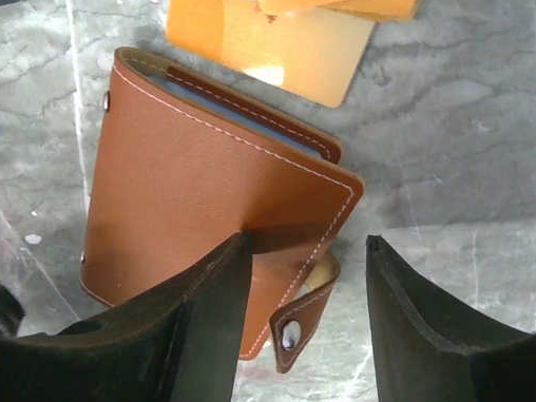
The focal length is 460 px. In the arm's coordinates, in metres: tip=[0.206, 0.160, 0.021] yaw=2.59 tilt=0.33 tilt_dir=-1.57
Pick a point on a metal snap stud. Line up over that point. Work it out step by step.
Metal snap stud: at (291, 328)
Where the gripper would land: (306, 242)
Error right in the image ≈ -0.002 m
Error up in the image ≈ -0.026 m
Image right, in the arm's axes = (cos(yaw), sin(yaw)) = (cos(2.59), sin(2.59)) = (-0.852, 0.524)
Image up, in the arm's axes = (-sin(yaw), cos(yaw)) = (-0.524, -0.852)
Move = error right × image right + error up × image up = -0.002 × (-0.852, 0.524) + (-0.026) × (-0.524, -0.852) = (0.015, 0.021) m
New position = tip + move = (0.206, 0.160) + (0.015, 0.021) = (0.221, 0.181) m
Distance to move = √(0.015² + 0.021²) = 0.026 m
Lined up before the move (within 0.02 m)? 0.026 ≥ 0.02, so no
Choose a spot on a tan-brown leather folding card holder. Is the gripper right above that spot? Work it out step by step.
Tan-brown leather folding card holder: at (214, 168)
Where the gripper would land: (306, 242)
Error right in the image ≈ -0.027 m
Error up in the image ≈ 0.025 m
Image right, in the arm's axes = (cos(yaw), sin(yaw)) = (cos(2.59), sin(2.59)) = (-0.852, 0.524)
Image up, in the arm's axes = (-sin(yaw), cos(yaw)) = (-0.524, -0.852)
Move = error right × image right + error up × image up = -0.027 × (-0.852, 0.524) + 0.025 × (-0.524, -0.852) = (0.010, -0.035) m
New position = tip + move = (0.206, 0.160) + (0.010, -0.035) = (0.216, 0.125) m
Distance to move = √(0.010² + (-0.035)²) = 0.036 m
Lined up (within 0.02 m)? 0.036 ≥ 0.02, so no
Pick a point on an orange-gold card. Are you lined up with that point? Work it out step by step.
Orange-gold card: at (298, 49)
Where the gripper would land: (306, 242)
Error right in the image ≈ -0.003 m
Error up in the image ≈ 0.059 m
Image right, in the arm's axes = (cos(yaw), sin(yaw)) = (cos(2.59), sin(2.59)) = (-0.852, 0.524)
Image up, in the arm's axes = (-sin(yaw), cos(yaw)) = (-0.524, -0.852)
Move = error right × image right + error up × image up = -0.003 × (-0.852, 0.524) + 0.059 × (-0.524, -0.852) = (-0.028, -0.052) m
New position = tip + move = (0.206, 0.160) + (-0.028, -0.052) = (0.178, 0.108) m
Distance to move = √((-0.028)² + (-0.052)²) = 0.059 m
Lined up (within 0.02 m)? 0.059 ≥ 0.02, so no
